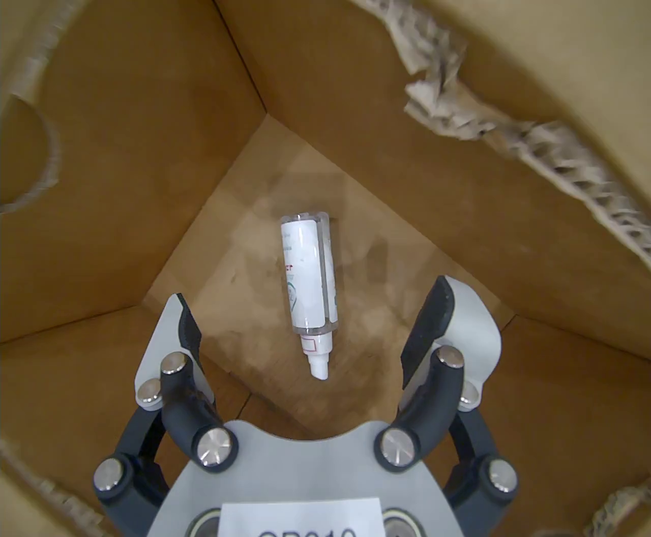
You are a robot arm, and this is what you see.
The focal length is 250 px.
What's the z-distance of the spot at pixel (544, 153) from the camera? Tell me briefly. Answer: It's roughly 66 mm from the lens.
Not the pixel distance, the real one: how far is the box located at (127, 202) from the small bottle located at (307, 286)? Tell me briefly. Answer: ~133 mm
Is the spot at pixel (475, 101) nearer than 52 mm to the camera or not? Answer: no
